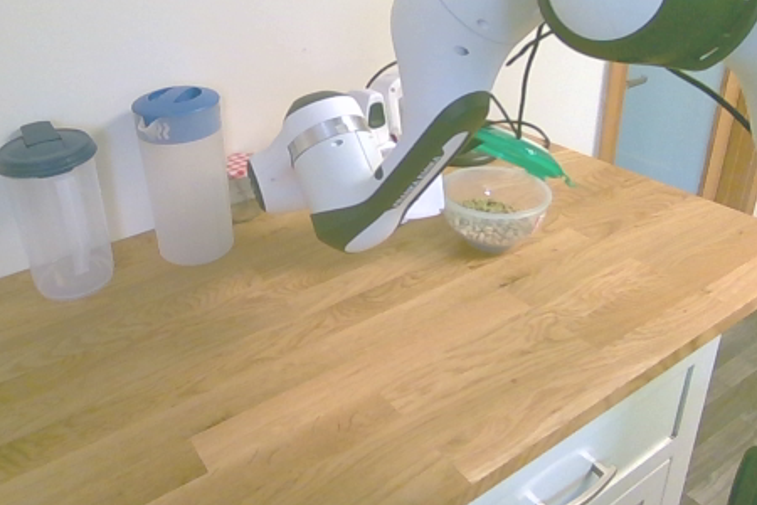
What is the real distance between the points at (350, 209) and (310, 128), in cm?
10.0
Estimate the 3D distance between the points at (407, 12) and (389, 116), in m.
0.290
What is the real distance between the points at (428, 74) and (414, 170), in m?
0.097
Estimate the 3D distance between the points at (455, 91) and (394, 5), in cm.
8.9
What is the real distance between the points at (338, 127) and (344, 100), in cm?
3.5
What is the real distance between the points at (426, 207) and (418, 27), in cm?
39.6
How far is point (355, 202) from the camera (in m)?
0.672
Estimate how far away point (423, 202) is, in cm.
88.3
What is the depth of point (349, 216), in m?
0.676
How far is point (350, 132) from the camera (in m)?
0.707
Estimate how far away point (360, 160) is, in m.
0.695
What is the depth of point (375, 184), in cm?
64.6
